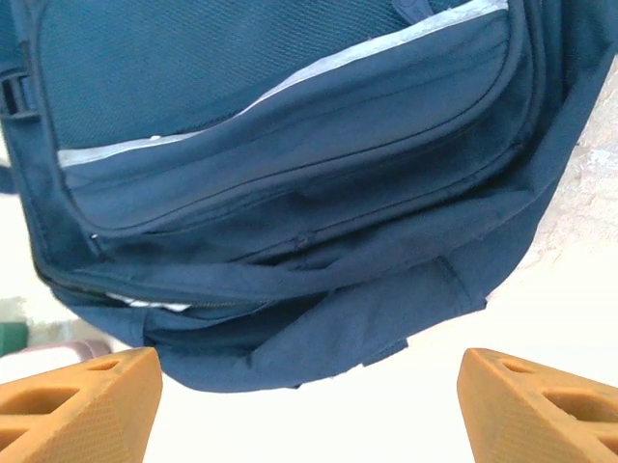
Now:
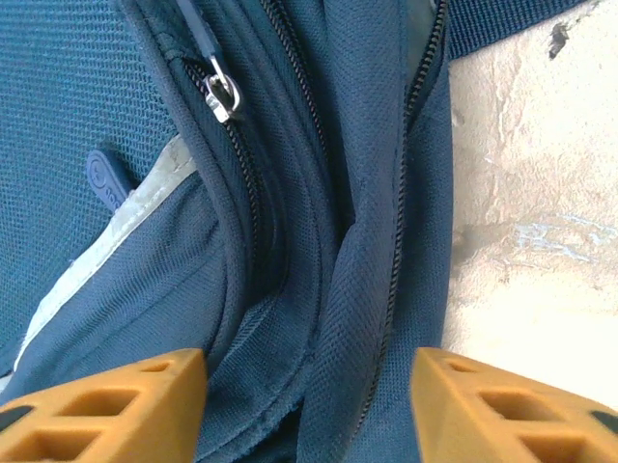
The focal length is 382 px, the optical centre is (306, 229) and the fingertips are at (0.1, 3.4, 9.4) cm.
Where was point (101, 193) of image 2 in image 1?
[405, 9]
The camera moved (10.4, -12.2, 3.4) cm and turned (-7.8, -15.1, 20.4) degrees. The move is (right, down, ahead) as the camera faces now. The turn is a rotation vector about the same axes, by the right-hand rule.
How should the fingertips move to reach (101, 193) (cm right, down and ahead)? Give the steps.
Match in image 1: (405, 9)
Lens distortion: small
With the camera's turn undone = (405, 9) rotated by (7.8, 15.1, -20.4) degrees = (423, -135)
Parallax in y = -135 − 193 = -328 px
Pixels from centre = -135 − 229 = -364 px
Depth = (focal length × move down − pixels from centre × move ahead) ÷ parallax = (382 × (-12.2) − (-364) × 3.4) ÷ (-328) = (-4660.4 − (-1237.6)) ÷ (-328) = -3422.8 ÷ (-328) = 10.4 cm
Right of the camera = (x − centre x) × depth ÷ focal length = (101 − 306) × 10.4 ÷ 382 = -5.6 cm
Down from the camera = (y − centre y) × depth ÷ focal length = (193 − 229) × 10.4 ÷ 382 = -1.0 cm
From the fingertips = (right, down, depth) − fingertips = (-5.6, -1.0, 10.4) − (0.1, 3.4, 9.4) = (-5.7, -4.4, 1.0) cm
Would closing now pinch that exact spot? no
